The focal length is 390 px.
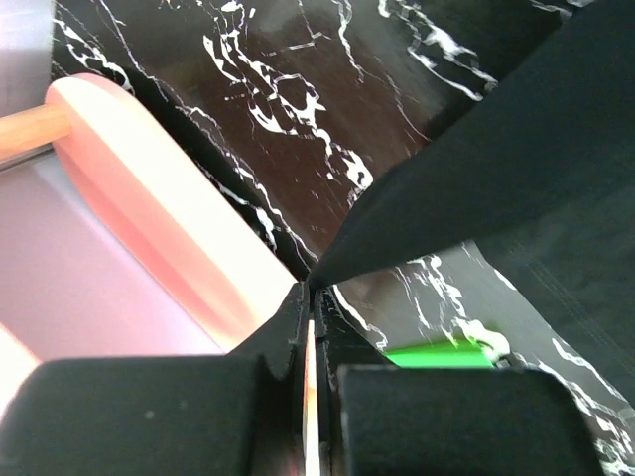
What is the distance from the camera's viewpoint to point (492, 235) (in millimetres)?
216

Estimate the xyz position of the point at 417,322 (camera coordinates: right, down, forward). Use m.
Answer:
(0.077, 0.063, 0.302)

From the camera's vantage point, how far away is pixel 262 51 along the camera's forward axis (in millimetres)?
236

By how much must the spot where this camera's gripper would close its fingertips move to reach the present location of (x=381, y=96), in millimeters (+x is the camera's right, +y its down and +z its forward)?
(37, -100, 65)

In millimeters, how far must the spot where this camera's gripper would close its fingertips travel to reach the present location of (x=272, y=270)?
181

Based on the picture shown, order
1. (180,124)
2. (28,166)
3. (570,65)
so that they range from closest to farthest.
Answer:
(570,65), (180,124), (28,166)

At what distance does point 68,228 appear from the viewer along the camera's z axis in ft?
1.31

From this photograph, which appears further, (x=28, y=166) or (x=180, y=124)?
(x=28, y=166)

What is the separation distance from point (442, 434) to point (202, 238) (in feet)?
1.07

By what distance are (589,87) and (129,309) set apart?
1.399 feet

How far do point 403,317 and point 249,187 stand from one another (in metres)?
0.16

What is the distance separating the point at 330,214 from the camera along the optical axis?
0.28m

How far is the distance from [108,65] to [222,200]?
0.15m

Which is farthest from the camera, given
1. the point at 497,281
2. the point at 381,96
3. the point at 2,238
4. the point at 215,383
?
the point at 2,238

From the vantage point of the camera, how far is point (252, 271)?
331mm

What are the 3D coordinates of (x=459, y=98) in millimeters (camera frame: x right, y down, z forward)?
(71, -72, 194)

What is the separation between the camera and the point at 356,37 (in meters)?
0.20

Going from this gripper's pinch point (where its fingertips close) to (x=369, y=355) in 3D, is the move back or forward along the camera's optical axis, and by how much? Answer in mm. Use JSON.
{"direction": "back", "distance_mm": 115}

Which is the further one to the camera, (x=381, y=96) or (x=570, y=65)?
(x=381, y=96)

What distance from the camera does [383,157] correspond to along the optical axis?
9.25 inches

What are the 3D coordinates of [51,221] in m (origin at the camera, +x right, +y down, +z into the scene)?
(-0.274, -0.020, 0.391)

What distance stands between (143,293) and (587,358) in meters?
0.41

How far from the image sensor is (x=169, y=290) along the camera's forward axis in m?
0.43

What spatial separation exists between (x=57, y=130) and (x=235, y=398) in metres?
0.40

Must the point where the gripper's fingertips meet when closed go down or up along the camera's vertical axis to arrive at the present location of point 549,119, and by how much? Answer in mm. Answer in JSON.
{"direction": "up", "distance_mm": 73}

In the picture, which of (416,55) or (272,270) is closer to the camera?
(416,55)

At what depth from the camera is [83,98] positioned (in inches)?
12.26
